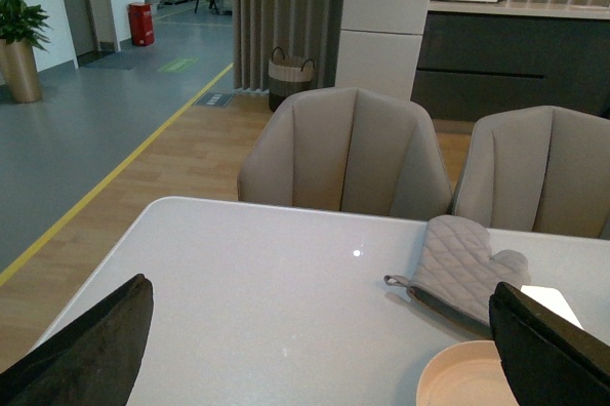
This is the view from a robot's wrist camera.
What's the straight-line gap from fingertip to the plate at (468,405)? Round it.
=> 44 cm.
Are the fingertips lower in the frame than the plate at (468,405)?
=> No.
